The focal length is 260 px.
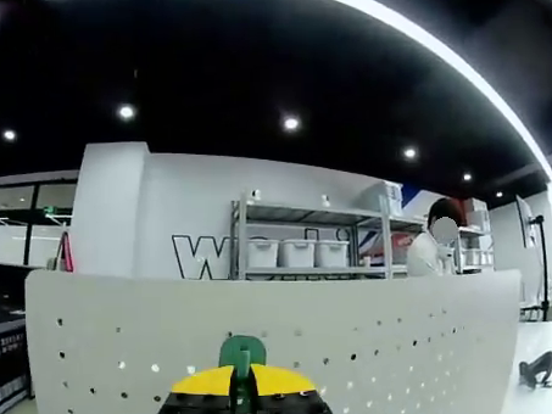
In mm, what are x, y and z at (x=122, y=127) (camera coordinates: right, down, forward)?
(-1795, -1042, 2622)

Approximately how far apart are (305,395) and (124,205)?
2.531 meters

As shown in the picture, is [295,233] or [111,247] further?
[295,233]

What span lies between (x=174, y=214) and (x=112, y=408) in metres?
2.606

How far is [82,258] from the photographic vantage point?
1.855m

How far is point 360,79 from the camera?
7.743 feet

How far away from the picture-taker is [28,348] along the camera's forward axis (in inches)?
4.14

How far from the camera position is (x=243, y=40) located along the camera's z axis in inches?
76.05

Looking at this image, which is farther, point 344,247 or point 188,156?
point 188,156

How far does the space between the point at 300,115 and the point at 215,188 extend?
4.239ft

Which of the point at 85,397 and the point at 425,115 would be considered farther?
the point at 425,115

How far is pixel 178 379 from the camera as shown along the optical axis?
139 millimetres

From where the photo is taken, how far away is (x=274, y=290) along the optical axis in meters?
0.178

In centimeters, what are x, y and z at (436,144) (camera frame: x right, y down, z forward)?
(243.7, -101.8, 326.1)

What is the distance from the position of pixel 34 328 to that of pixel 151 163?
286.2 centimetres

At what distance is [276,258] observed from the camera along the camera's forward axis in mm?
2166

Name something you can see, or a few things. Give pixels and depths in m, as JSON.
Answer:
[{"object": "green hook", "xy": [241, 356], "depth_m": 0.109}, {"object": "shelf rack", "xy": [304, 212], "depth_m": 2.508}, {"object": "white perforated mounting plate", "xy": [328, 350], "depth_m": 0.176}]

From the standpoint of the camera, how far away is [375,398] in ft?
0.573
